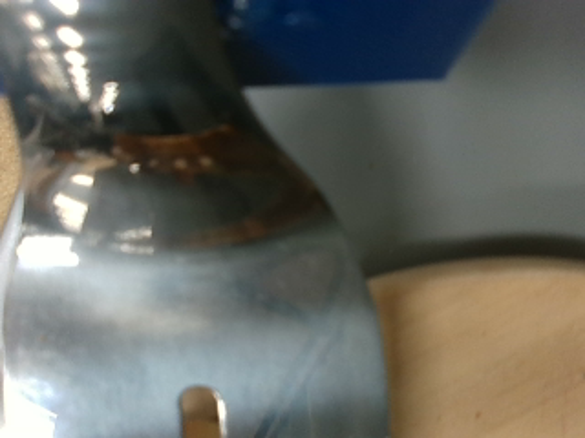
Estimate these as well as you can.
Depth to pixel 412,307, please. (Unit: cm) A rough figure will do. Roughly 10 cm.
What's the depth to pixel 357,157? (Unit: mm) 107 mm, roughly.
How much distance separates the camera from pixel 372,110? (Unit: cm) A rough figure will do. About 11 cm from the camera.
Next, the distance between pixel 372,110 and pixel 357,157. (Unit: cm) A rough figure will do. Around 1 cm, point to point.
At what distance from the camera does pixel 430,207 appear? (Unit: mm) About 109 mm from the camera.
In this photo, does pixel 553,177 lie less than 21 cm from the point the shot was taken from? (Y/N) Y
